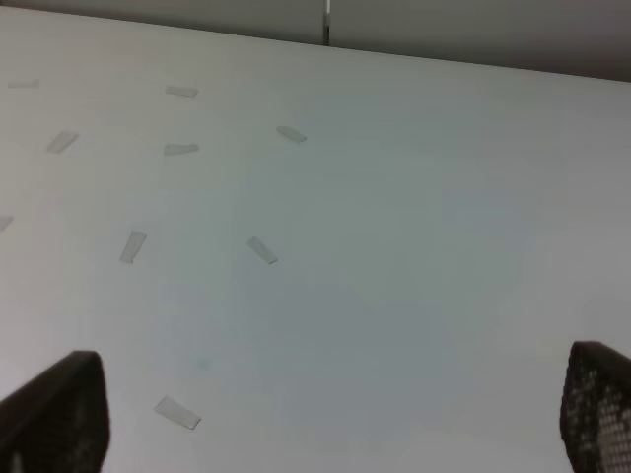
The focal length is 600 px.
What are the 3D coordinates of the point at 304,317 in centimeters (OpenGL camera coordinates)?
(-1.0, -5.7, -42.4)

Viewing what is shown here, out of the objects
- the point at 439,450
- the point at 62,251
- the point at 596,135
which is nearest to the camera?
the point at 439,450

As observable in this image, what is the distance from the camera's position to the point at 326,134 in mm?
590

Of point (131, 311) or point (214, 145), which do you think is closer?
point (131, 311)

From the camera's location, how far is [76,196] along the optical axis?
1.677ft

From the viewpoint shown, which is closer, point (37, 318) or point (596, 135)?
point (37, 318)

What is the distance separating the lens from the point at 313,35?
0.713m

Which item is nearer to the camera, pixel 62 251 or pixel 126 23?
pixel 62 251

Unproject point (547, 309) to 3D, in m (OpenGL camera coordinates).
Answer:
(0.168, -0.053, -0.441)

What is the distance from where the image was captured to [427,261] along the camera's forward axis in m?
0.470

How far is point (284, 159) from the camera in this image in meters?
0.561

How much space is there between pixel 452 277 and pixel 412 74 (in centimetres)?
29.7

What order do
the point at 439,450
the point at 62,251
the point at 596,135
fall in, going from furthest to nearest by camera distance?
1. the point at 596,135
2. the point at 62,251
3. the point at 439,450

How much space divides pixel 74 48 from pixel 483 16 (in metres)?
0.457

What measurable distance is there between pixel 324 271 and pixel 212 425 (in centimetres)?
14.6

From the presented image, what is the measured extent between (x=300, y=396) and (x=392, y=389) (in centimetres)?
6.0

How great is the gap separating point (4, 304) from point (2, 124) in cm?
24.0

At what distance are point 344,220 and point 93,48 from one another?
0.389 meters

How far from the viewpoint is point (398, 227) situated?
496 millimetres

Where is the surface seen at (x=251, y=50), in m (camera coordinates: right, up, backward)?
(-0.076, 0.215, -0.694)

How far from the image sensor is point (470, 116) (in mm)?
616

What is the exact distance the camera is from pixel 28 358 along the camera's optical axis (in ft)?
1.285

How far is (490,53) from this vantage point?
27.35 inches
